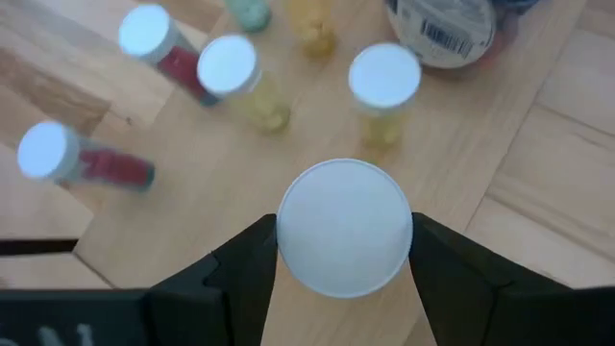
(1) distance left right from fingers to the white cap located at x=287, y=239? No need to be exact.
Solution: From here, 0.02 m left.
